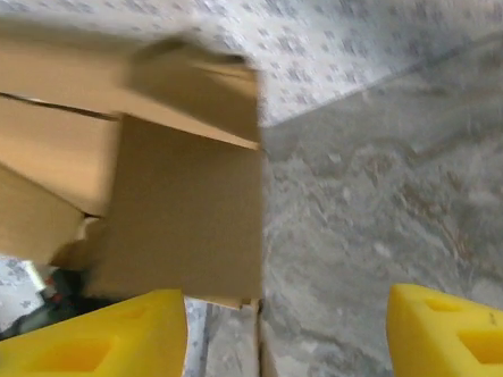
In the photo, the box seen at (142, 159) is found to the left of the gripper.
In the pointing direction, the distance still to close between the jaws and the box seen at (142, 159) is 5.4 cm.
